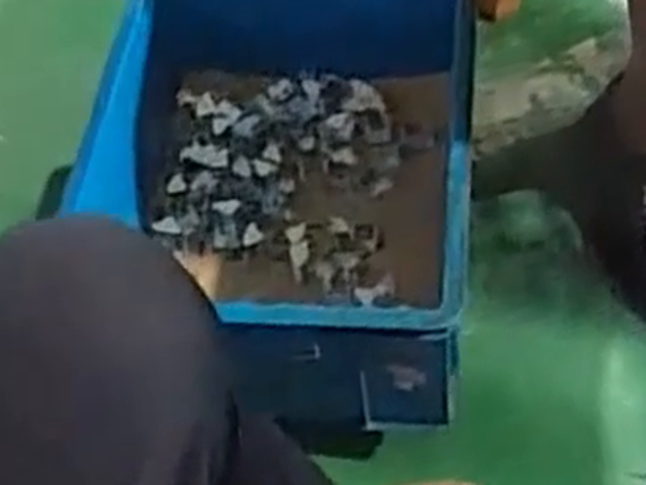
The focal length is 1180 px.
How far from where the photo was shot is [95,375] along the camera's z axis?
1.376 feet

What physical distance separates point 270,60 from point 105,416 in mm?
684

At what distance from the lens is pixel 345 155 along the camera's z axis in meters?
1.049

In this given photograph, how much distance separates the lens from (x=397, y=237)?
1034 millimetres

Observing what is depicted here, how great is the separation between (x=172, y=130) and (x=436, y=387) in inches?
15.27

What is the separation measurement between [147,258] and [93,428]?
6.6 centimetres

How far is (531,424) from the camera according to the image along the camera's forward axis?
2.921 feet

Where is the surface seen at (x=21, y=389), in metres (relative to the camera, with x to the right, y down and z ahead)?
(-0.109, 0.053, 0.415)

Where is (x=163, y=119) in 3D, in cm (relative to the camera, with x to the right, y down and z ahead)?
(-14.9, -11.4, 109.5)

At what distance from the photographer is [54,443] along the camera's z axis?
0.407 metres

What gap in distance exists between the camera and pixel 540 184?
1036 mm

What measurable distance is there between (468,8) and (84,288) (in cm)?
63.1

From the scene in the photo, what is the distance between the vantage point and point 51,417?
411mm

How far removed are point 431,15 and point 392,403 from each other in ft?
1.099

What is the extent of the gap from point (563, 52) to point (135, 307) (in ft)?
2.638

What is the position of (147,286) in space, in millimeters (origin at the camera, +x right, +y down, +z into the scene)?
(-65, 16, 429)

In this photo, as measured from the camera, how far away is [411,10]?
98.5 cm

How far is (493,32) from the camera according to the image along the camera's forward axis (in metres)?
1.154
